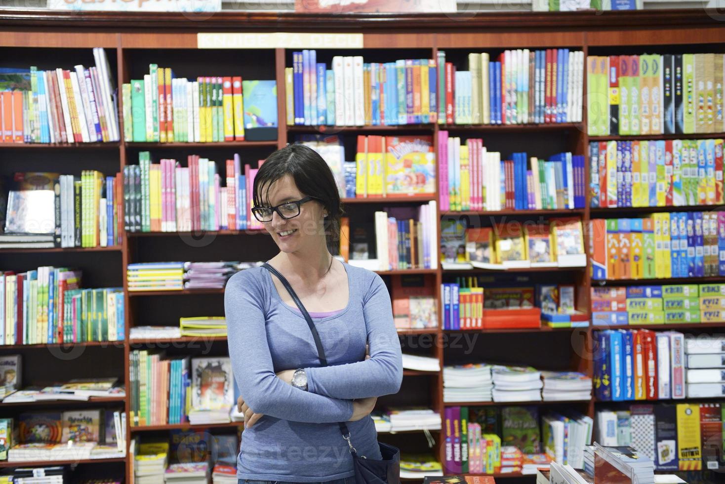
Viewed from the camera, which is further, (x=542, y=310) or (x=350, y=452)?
(x=542, y=310)

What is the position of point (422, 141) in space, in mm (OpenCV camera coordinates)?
(325, -549, 2768)

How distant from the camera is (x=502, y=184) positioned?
277 centimetres

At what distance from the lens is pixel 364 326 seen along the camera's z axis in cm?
139

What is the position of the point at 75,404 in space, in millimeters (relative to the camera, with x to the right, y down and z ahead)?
(-1568, 888, 2764)

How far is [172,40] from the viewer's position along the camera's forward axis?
8.59 ft

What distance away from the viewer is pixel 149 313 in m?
2.91

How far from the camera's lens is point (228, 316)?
4.24 ft

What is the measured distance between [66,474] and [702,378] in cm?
341

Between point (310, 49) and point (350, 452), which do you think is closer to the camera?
point (350, 452)

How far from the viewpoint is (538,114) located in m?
2.75

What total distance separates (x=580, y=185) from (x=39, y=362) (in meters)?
3.16

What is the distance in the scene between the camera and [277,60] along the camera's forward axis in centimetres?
263

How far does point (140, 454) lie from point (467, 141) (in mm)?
2432

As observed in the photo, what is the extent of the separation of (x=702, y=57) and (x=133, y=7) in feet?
9.97

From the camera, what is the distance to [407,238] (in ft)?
8.97

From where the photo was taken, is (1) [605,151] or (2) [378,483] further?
(1) [605,151]

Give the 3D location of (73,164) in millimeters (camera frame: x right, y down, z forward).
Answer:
(-1663, -447, 2912)

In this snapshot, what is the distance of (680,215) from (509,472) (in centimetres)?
168

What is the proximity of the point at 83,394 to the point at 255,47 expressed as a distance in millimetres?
1999

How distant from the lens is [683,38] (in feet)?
9.12
